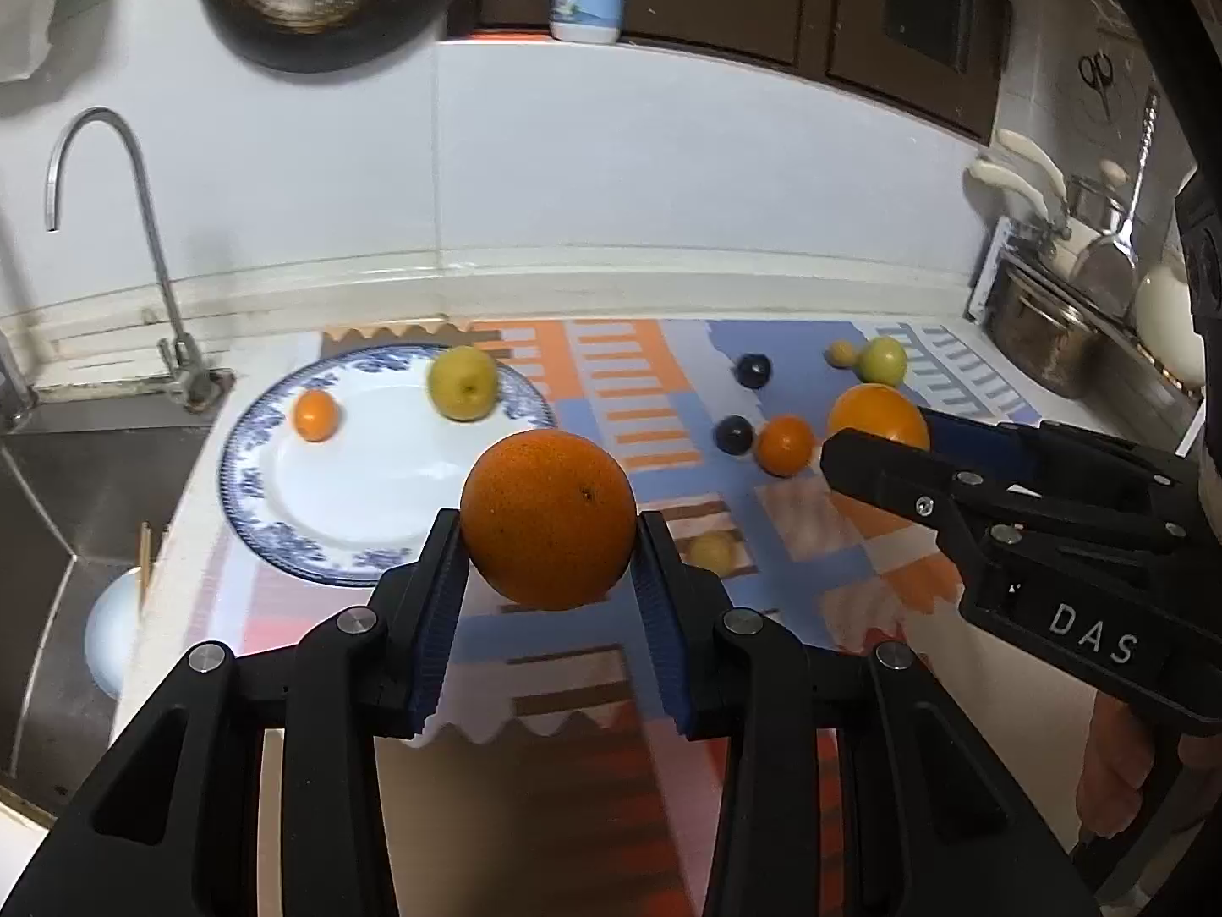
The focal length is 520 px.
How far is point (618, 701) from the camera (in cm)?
20.1
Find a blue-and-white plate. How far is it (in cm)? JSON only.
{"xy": [341, 510], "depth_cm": 28.0}
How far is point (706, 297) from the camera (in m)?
0.502
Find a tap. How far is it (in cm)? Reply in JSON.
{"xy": [195, 387], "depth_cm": 36.8}
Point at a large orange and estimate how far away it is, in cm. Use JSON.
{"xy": [547, 506], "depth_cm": 9.7}
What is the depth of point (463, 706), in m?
0.196
